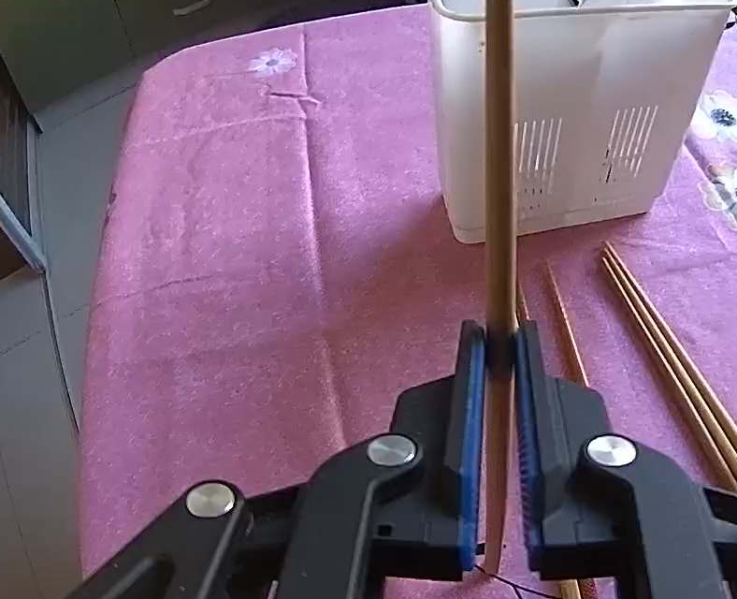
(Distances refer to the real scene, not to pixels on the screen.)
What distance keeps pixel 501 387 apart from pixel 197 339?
24.4 centimetres

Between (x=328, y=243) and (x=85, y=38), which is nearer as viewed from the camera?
(x=328, y=243)

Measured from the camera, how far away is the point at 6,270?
1.300 meters

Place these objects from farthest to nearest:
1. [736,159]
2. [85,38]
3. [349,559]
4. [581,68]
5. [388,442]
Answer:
[85,38] > [736,159] > [581,68] > [388,442] > [349,559]

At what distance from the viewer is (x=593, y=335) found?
0.962 ft

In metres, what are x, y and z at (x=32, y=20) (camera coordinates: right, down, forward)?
(-1.042, -0.732, 1.340)

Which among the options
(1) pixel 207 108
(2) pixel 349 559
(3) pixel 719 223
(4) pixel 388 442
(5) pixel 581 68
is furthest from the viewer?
(1) pixel 207 108

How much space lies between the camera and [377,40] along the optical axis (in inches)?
18.27

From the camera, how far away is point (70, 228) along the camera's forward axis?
1.394 m

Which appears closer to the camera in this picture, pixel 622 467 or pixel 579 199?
pixel 622 467

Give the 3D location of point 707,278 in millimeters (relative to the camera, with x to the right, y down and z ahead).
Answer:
(198, -7, 298)

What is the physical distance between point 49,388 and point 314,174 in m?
1.075

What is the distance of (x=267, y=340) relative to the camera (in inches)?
12.59

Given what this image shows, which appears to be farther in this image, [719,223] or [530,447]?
[719,223]

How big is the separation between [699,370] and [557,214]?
0.121 m

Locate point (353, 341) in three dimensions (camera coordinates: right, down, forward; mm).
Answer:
(-9, 23, 313)

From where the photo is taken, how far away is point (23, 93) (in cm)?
150.4

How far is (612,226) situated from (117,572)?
331 mm

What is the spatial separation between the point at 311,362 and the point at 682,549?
25.9 cm

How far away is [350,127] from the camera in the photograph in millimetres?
404

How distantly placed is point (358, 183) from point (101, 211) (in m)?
1.267

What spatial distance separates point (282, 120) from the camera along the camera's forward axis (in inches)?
16.47

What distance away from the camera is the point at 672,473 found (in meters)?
0.071
